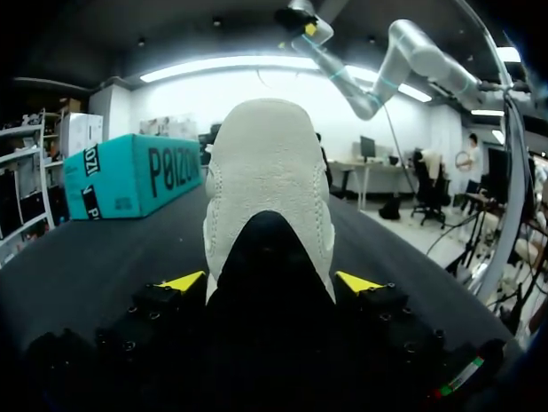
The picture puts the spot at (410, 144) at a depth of 324 cm.
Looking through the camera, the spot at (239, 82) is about 275 cm away.
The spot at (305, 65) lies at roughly 252 cm from the camera.
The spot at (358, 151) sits 322 cm from the camera.
